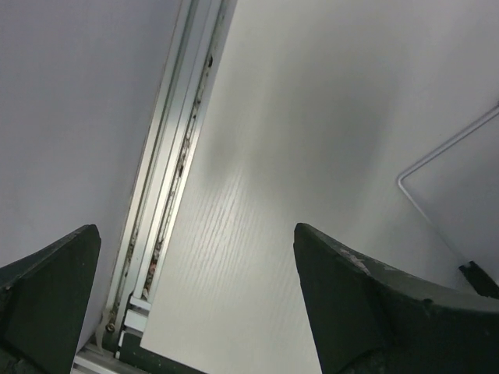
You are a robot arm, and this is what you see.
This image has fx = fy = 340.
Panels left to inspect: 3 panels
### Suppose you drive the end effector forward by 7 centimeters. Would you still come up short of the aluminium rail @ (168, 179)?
yep

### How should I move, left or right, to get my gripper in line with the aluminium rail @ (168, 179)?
left

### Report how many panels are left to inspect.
There are 3 panels left to inspect.

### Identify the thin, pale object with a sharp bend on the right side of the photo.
It looks like a bent rod or wire.

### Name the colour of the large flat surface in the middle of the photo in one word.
White

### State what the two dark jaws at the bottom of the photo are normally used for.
Gripping and holding objects

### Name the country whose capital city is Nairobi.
Nairobi is the capital of Kenya.

